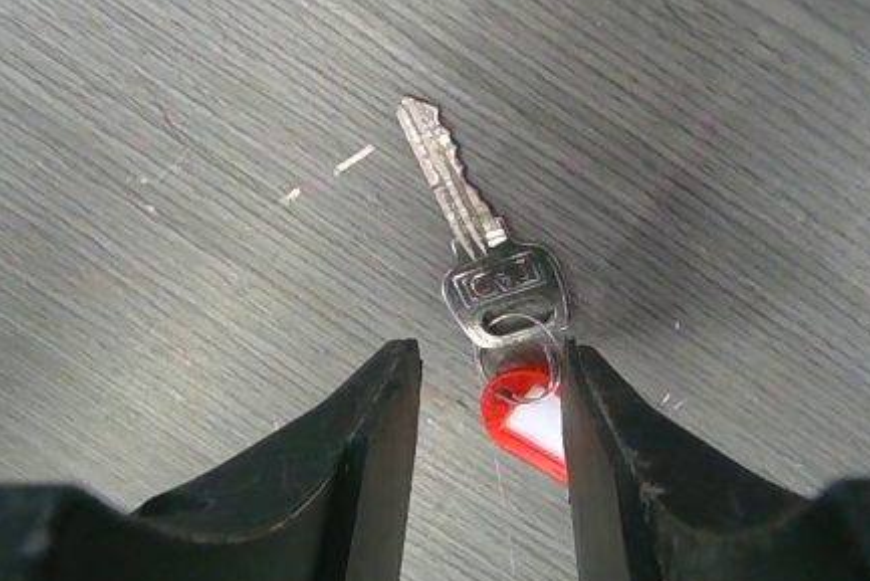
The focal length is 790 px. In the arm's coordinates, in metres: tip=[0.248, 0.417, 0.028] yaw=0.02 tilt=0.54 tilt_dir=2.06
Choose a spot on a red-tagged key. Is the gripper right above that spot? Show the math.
Red-tagged key: at (507, 298)
Where the gripper would land: (503, 331)
Offset right in the image ≈ 0.001 m
Offset up in the image ≈ 0.008 m
Image right, in the arm's axes = (cos(yaw), sin(yaw)) = (cos(0.02), sin(0.02)) = (1.000, 0.020)
Image up, in the arm's axes = (-sin(yaw), cos(yaw)) = (-0.020, 1.000)
Move = offset right × image right + offset up × image up = 0.001 × (1.000, 0.020) + 0.008 × (-0.020, 1.000) = (0.001, 0.008) m
Target = tip + move = (0.248, 0.417) + (0.001, 0.008) = (0.249, 0.425) m
Length of the move = √(0.001² + 0.008²) = 0.008 m
Lined up (within 0.02 m)? 0.008 < 0.02, so yes
